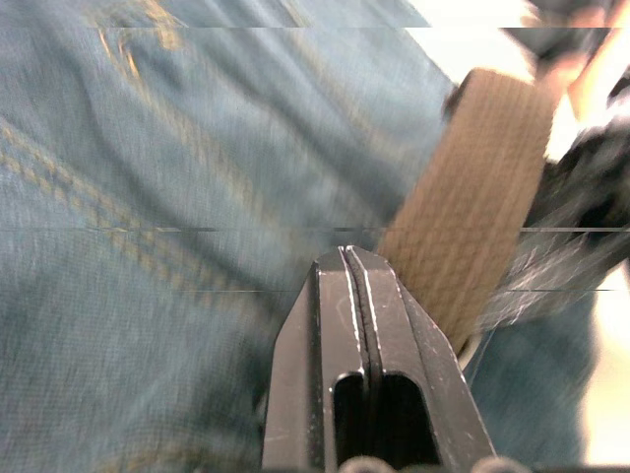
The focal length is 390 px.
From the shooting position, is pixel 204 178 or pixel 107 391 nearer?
pixel 107 391

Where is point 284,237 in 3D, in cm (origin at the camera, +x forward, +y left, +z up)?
(11.8, 0.9, -0.1)

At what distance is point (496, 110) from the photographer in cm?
11.5

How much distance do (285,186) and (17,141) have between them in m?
0.076

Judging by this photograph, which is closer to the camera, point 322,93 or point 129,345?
point 129,345

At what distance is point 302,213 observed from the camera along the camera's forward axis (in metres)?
0.128

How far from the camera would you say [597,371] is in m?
0.158

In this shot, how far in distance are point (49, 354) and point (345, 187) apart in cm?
10.5

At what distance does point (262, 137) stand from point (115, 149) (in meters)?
0.051

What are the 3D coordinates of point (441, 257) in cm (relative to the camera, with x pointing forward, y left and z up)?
(9.3, -3.0, -0.6)

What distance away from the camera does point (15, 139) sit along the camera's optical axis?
103 mm

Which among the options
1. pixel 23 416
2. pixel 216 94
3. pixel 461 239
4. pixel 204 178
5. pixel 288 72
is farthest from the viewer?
pixel 288 72

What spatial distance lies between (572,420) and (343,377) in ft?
0.429

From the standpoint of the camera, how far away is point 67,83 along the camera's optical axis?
0.122 metres

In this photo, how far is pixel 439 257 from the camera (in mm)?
93

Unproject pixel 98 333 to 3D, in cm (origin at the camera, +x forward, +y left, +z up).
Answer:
(8.3, 4.7, -2.1)

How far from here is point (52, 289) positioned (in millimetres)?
85

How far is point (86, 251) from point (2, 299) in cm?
1.9

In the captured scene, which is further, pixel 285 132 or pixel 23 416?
pixel 285 132

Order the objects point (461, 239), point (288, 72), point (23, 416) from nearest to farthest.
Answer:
point (23, 416)
point (461, 239)
point (288, 72)

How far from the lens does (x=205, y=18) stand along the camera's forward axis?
182 millimetres

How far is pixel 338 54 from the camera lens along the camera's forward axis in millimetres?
234
